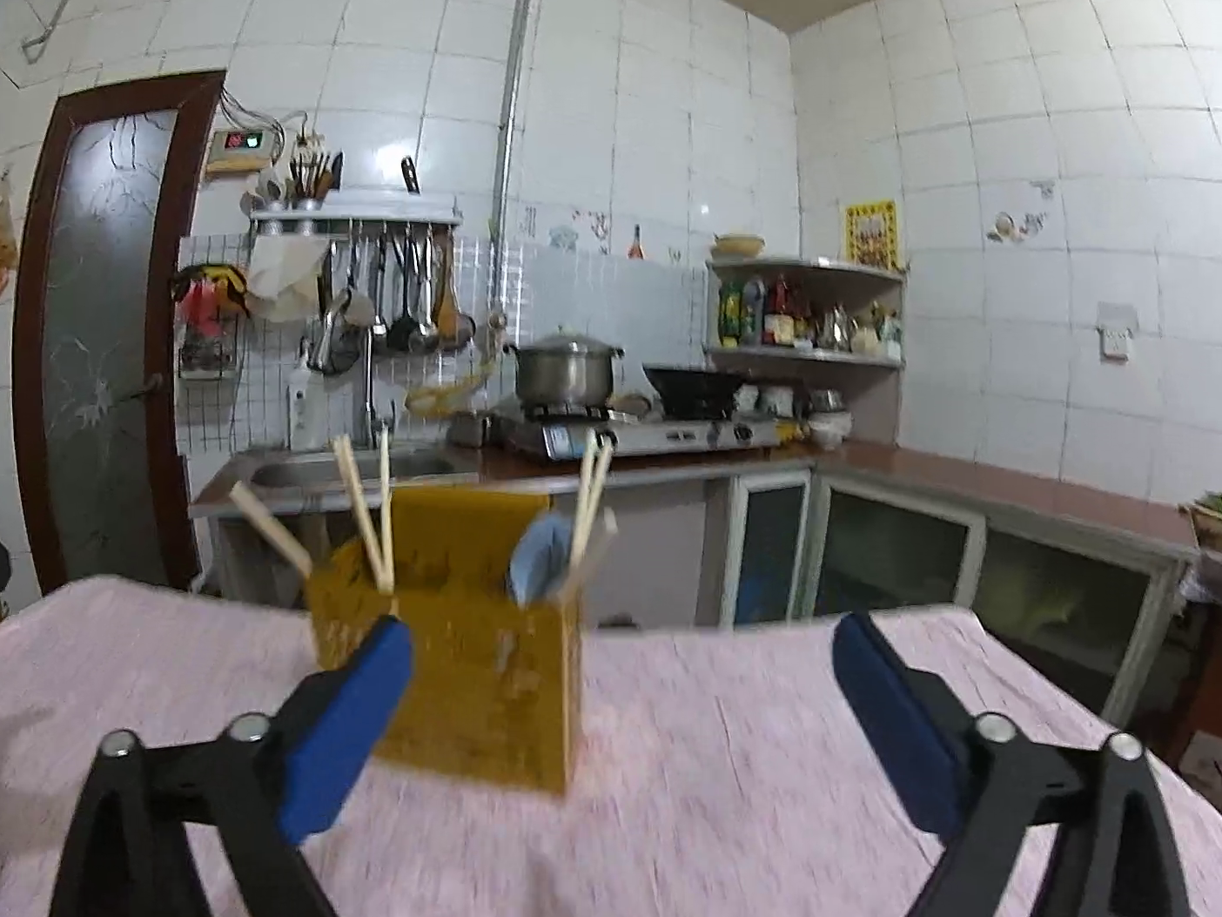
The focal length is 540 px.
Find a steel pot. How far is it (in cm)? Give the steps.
Position in the image: (562, 367)
Edges: (517, 368), (612, 371)
Apparent size = √((612 - 517)² + (371 - 368)²) = 95 px
Real size ≈ 23.4 cm
Distance = focal length · real size / apparent size = 540 · 23.4 / 95 = 133.0 cm
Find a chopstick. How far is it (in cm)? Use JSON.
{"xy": [243, 497], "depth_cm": 23.0}
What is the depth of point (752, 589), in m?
1.474
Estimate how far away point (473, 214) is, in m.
1.447
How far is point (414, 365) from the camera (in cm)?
140.4
